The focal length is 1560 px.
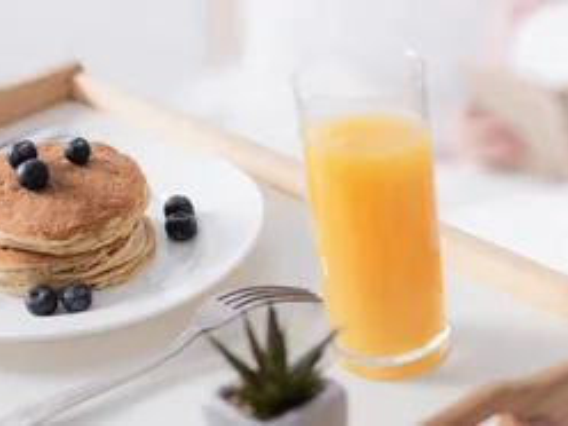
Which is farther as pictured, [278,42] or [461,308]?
[278,42]

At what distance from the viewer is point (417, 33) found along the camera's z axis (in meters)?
2.08

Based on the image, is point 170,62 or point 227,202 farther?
point 170,62

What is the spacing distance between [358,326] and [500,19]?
1.20 m

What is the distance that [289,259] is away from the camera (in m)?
1.08

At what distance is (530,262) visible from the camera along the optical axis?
1.03 m

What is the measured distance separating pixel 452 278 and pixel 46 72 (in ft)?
1.60

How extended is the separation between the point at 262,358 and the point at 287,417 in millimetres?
29

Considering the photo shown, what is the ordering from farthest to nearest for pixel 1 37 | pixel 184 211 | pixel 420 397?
pixel 1 37
pixel 184 211
pixel 420 397

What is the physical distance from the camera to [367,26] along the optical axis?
2.09 m

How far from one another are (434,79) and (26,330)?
1179mm

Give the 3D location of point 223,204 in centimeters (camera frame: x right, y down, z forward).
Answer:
(-4, -1, 113)

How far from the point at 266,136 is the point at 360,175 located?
1148 mm

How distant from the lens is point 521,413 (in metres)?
0.87

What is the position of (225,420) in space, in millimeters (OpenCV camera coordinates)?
(-27, 96, 718)

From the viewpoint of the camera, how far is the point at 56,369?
0.97m

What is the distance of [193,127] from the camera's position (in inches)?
50.5

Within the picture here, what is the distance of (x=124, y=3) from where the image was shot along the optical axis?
256cm

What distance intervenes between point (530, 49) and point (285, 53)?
0.34 m

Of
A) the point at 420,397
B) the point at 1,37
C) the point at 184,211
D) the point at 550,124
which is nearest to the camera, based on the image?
the point at 420,397

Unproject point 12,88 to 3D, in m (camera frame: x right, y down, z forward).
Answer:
(-0.23, -0.11, 1.35)

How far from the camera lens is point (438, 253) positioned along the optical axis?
0.93 meters

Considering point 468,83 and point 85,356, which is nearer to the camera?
point 85,356
